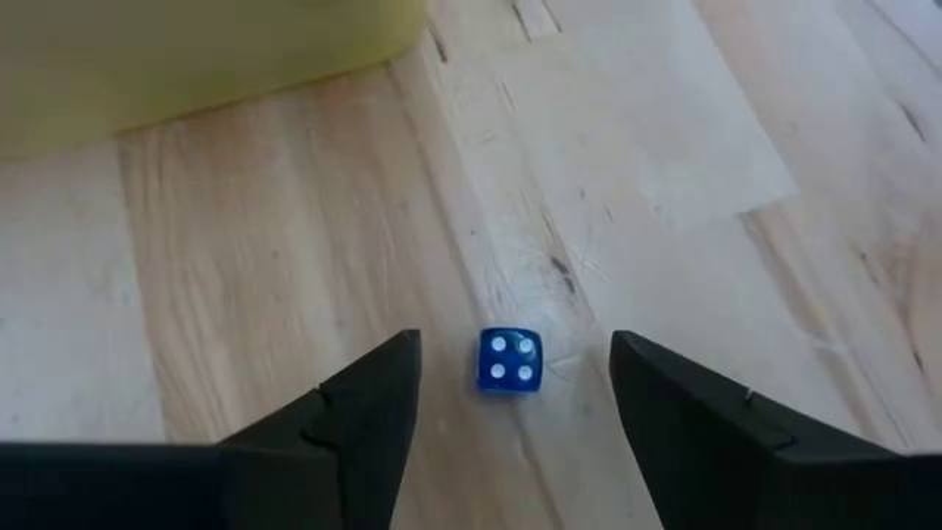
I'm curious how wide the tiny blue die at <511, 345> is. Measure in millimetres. Around 14 millimetres across.
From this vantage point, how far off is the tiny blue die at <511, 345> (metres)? Roughly 0.106 metres.
